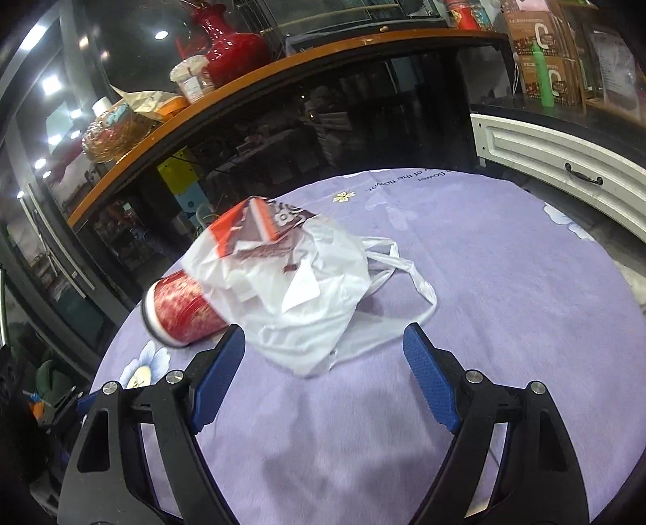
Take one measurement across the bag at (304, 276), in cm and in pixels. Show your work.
Real size ≈ 15.0 cm
Endpoints: (241, 202), (368, 350)
Size in the image = √((368 - 241)² + (350 - 202)²) = 195 px
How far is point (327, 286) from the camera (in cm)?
16.4
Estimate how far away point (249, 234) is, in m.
0.168
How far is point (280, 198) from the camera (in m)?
0.520
